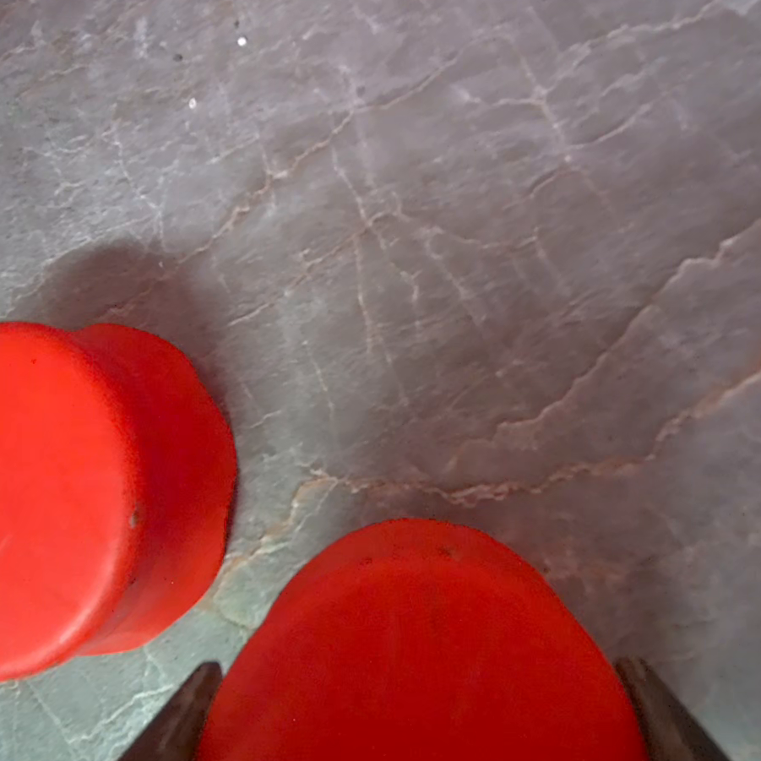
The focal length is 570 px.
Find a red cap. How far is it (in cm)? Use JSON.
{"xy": [417, 758], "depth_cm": 6.6}
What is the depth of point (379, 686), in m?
0.07
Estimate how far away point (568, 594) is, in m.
0.12
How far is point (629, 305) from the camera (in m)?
0.12
